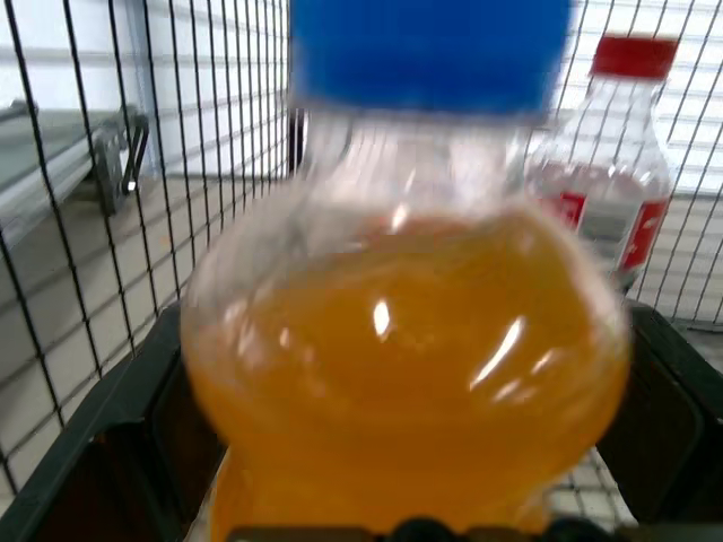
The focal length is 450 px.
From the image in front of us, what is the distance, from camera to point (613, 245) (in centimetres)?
19.3

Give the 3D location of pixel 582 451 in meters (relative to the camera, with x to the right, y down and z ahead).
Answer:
(0.036, 0.029, 0.073)

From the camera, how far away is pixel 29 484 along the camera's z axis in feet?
0.18

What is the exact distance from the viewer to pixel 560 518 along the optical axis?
0.192 ft

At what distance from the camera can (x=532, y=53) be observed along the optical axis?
5.1 cm

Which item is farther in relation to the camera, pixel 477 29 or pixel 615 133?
pixel 615 133

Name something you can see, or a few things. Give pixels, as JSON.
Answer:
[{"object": "bottle", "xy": [406, 374]}]

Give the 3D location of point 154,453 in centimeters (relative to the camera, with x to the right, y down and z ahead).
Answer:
(-2.9, 2.6, 6.2)

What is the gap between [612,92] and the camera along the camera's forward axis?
0.19m

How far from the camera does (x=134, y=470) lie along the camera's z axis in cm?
6.2

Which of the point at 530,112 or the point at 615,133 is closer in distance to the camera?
the point at 530,112

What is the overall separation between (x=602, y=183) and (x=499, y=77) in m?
0.16

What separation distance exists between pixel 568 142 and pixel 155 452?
0.642 feet

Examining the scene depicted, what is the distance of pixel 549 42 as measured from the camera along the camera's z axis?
0.06 metres

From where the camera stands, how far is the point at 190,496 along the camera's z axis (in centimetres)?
7.1

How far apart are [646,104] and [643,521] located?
0.18 metres

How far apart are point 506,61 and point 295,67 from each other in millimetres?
29
